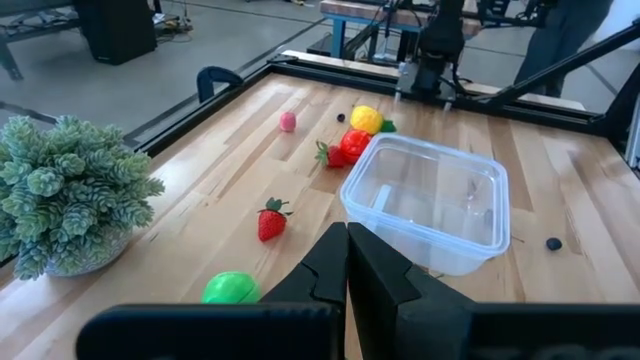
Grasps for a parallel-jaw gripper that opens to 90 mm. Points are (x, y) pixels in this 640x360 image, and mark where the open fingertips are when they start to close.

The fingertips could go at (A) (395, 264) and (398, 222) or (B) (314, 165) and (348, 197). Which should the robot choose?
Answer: A

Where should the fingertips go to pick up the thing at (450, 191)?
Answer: [[345, 171], [380, 182]]

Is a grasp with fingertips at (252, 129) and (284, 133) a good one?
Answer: No

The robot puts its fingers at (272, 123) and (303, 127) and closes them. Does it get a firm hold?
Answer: Yes

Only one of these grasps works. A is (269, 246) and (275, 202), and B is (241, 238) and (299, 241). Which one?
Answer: A

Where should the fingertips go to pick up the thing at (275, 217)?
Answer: [[250, 223], [294, 222]]

